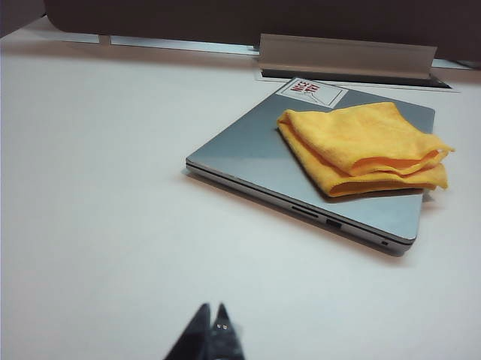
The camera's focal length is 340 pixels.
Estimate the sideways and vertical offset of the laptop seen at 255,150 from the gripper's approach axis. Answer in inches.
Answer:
right: 0.6 in, down: 2.9 in
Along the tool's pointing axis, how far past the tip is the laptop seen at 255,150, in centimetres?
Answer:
28.2 cm
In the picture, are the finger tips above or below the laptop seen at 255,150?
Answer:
below
